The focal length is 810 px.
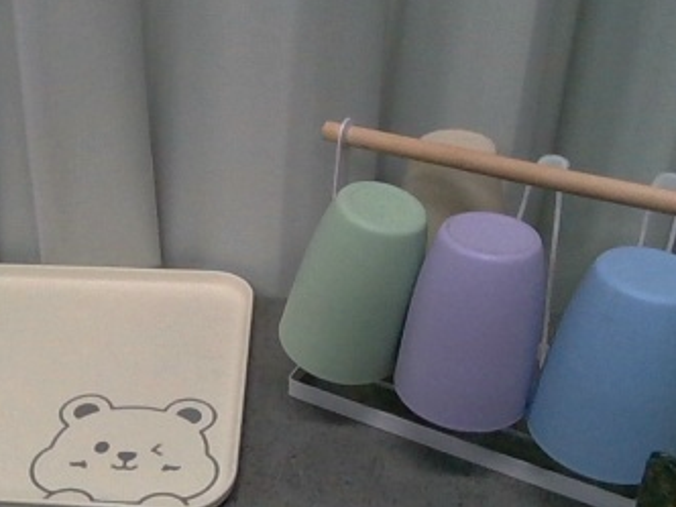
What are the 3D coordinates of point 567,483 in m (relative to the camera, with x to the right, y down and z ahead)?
(0.133, 0.136, 0.493)

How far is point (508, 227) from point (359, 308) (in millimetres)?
92

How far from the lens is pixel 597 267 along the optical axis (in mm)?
423

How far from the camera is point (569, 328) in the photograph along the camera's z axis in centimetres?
43.5

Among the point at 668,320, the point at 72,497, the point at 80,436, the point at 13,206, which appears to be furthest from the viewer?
the point at 13,206

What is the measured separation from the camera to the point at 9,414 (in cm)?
52.0

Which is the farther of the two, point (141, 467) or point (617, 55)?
point (617, 55)

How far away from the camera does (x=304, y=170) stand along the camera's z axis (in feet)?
2.051

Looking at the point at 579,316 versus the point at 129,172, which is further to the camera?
the point at 129,172

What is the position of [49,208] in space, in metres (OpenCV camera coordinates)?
(-0.234, -0.037, 0.637)

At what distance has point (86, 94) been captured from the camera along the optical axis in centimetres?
58.3

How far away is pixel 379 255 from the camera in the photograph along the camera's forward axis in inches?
17.94

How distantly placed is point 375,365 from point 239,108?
9.19 inches

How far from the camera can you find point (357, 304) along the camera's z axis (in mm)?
469

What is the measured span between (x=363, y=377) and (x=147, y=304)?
0.234m

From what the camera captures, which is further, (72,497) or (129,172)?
(129,172)

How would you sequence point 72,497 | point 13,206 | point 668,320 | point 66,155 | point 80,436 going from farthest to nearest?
point 13,206 → point 66,155 → point 80,436 → point 72,497 → point 668,320

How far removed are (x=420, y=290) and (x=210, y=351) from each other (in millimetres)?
206

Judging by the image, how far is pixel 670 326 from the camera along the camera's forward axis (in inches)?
15.91

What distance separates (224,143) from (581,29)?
279mm

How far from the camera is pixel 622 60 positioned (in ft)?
2.084

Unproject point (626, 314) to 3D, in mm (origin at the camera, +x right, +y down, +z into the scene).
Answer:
(136, 30, 407)

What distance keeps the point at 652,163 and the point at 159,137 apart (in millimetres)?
374
